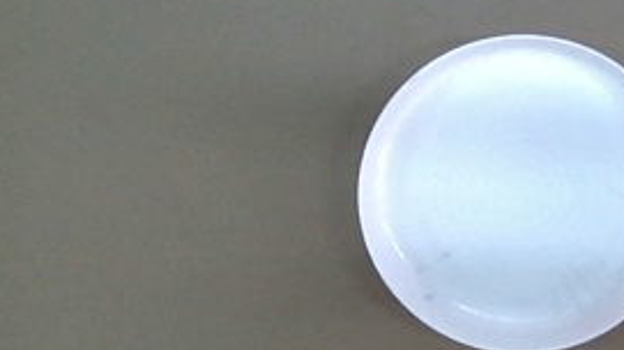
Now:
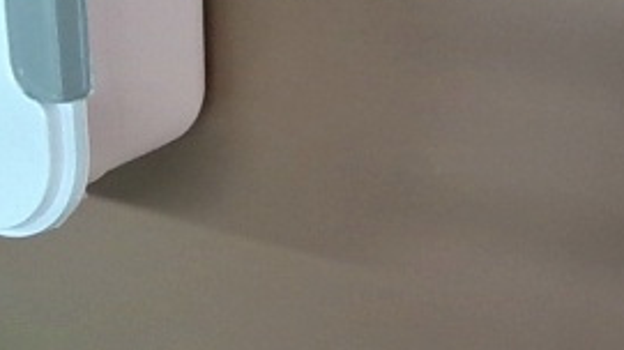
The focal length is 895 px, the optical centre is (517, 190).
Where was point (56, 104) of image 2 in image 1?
out of view
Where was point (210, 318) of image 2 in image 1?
out of view
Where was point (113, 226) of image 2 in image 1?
out of view
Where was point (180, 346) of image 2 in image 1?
out of view
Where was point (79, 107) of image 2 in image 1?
out of view
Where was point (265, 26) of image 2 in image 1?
out of view
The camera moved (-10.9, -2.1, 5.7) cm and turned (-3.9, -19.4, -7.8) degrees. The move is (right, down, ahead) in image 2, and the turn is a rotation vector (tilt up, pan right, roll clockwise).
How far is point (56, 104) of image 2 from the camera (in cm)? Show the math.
Same point in image 1: out of view, so can't triangulate
Depth by eye ~ 44.6 cm
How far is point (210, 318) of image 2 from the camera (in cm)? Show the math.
Same point in image 1: out of view, so can't triangulate
Depth by eye ~ 65.2 cm
